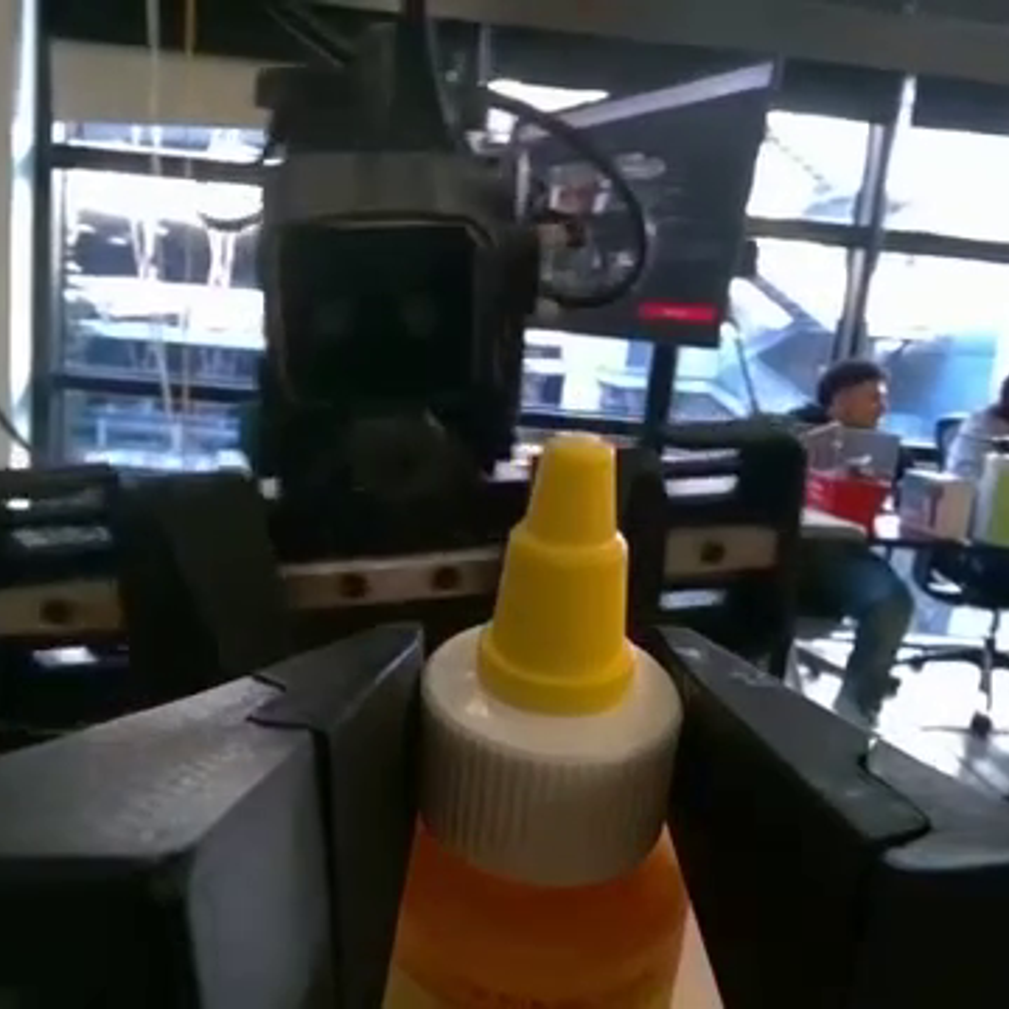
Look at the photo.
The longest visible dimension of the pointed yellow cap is 1.0 inches.
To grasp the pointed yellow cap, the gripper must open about 0.5 inches.
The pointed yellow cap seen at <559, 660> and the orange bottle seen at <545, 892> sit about 0.9 inches from each other.
